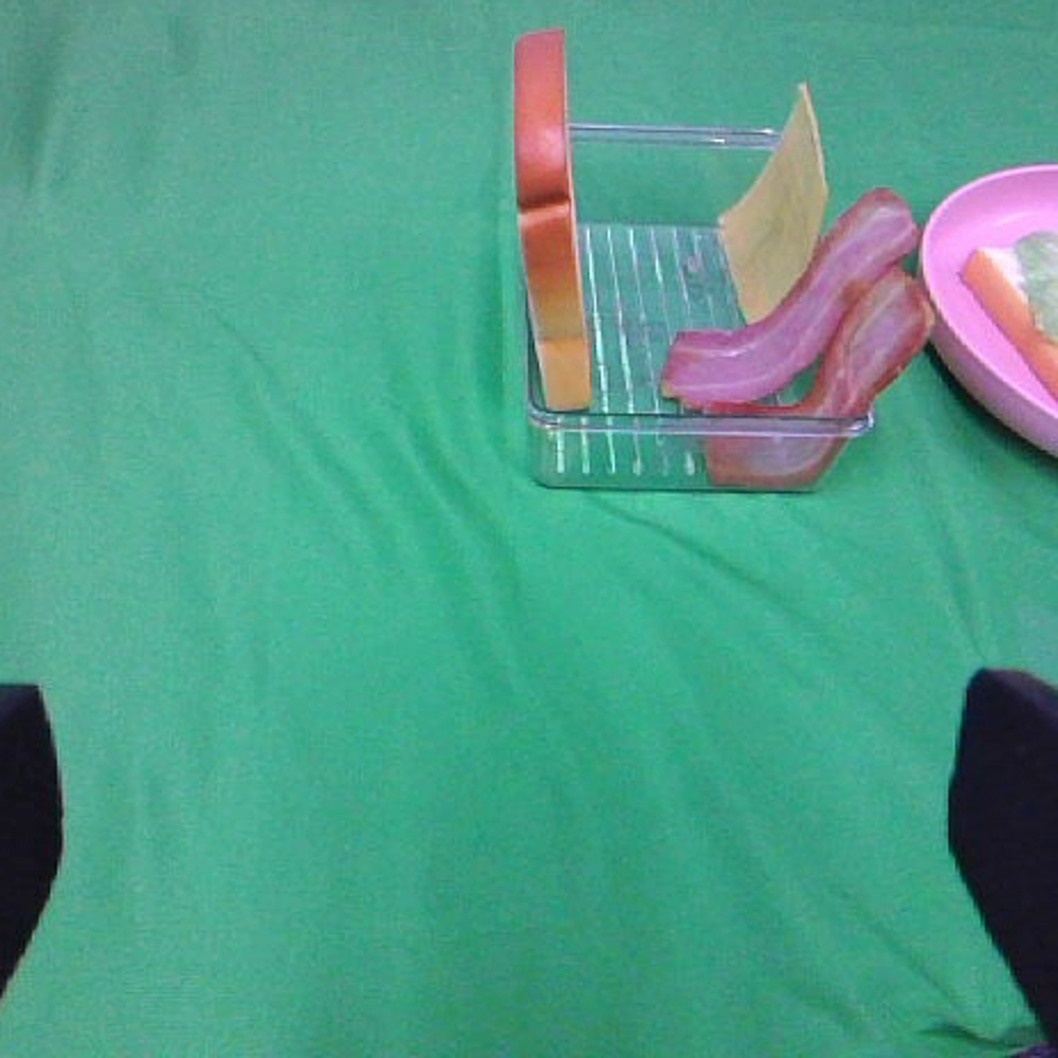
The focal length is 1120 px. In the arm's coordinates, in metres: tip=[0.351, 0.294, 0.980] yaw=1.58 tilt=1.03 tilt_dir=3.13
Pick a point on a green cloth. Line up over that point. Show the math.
Green cloth: at (460, 759)
Going straight down, the gripper lands: below the picture
Offset right in the picture ≈ 0.000 m
Offset up in the picture ≈ 0.108 m
Picture right, in the arm's axes = (cos(yaw), sin(yaw)) = (cos(1.58), sin(1.58)) = (-0.009, 1.000)
Picture up, in the arm's axes = (-sin(yaw), cos(yaw)) = (-1.000, -0.009)
Move = offset right × picture right + offset up × picture up = 0.000 × (-0.009, 1.000) + 0.108 × (-1.000, -0.009) = (-0.108, -0.001) m
Target = tip + move = (0.351, 0.294) + (-0.108, -0.001) = (0.243, 0.293) m
Length of the move = √((-0.108)² + (-0.001)²) = 0.108 m
Already lined up (within 0.02 m)? 0.108 ≥ 0.02, so no
